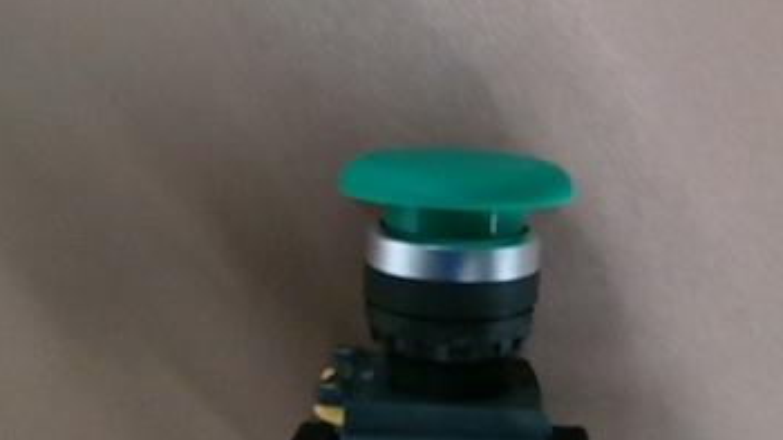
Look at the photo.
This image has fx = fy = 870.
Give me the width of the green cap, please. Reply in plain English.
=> The green cap: about 1.6 cm.
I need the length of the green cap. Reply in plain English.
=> It's 3.6 cm long.
